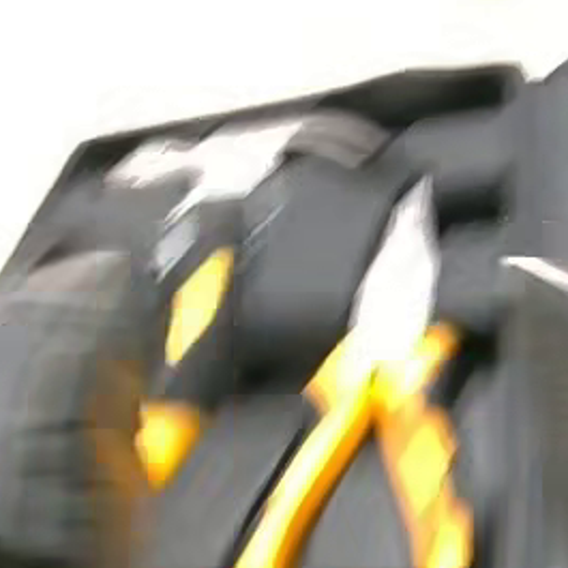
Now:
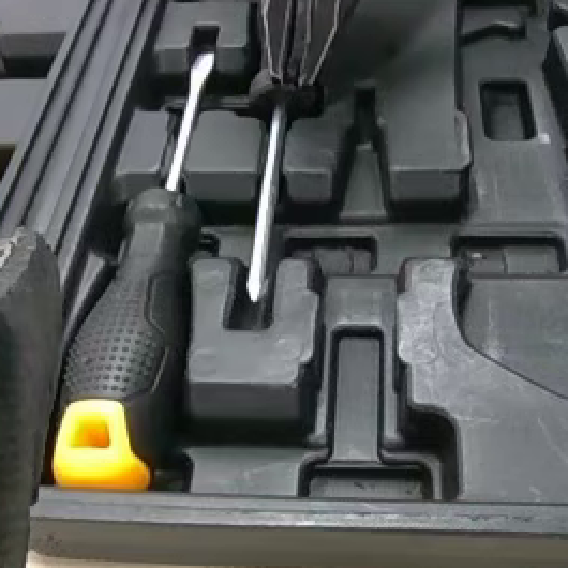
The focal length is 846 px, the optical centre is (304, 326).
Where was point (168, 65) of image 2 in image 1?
out of view
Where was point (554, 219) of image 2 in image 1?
out of view
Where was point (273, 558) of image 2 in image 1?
out of view
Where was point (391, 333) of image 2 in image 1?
out of view
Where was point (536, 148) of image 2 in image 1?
out of view
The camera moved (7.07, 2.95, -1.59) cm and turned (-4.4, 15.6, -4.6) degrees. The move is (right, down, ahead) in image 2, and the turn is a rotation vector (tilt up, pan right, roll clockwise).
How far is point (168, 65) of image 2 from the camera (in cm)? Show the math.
In image 1: out of view, so can't triangulate
Depth by eye ≈ 25.9 cm
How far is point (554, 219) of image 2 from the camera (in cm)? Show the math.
In image 1: out of view, so can't triangulate
Depth by eye ≈ 22.7 cm
